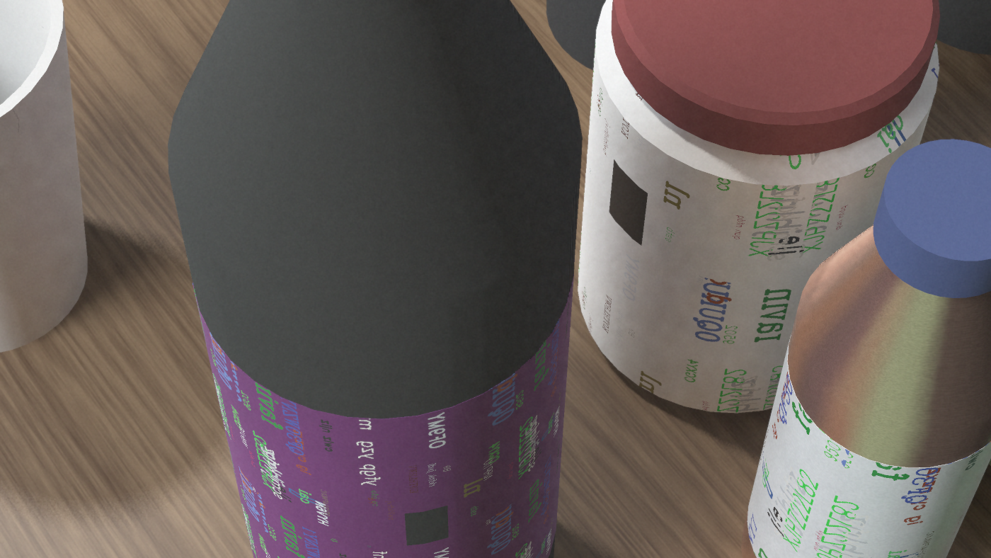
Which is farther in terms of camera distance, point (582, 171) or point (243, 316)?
point (582, 171)

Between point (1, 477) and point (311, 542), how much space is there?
145mm

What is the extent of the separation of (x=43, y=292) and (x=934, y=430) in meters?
0.252

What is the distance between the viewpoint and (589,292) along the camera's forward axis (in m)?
0.532

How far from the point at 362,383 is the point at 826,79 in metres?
0.144

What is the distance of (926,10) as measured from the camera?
1.471ft

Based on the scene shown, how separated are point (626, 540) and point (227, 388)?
0.164 metres

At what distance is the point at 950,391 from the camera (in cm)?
40.3

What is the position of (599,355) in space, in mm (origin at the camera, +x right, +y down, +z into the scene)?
(29, 22, 548)

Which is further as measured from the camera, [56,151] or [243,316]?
[56,151]

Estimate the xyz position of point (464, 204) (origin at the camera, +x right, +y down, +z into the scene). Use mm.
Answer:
(-5, -13, 327)

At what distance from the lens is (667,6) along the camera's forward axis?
44.9 centimetres

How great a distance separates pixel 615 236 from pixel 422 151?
181mm

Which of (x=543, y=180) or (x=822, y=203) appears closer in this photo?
(x=543, y=180)

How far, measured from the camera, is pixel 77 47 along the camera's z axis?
0.611 m

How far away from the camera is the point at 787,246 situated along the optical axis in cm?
46.5

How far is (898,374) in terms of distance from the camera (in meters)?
0.402

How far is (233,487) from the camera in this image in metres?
0.524

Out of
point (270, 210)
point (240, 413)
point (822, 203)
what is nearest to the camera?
point (270, 210)

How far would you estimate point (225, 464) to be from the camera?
1.731 feet

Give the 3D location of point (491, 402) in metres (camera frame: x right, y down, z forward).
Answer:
(-0.001, 0.024, 0.371)

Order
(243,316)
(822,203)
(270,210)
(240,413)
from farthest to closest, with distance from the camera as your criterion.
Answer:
(822,203), (240,413), (243,316), (270,210)

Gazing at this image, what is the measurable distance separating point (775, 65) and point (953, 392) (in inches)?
3.41
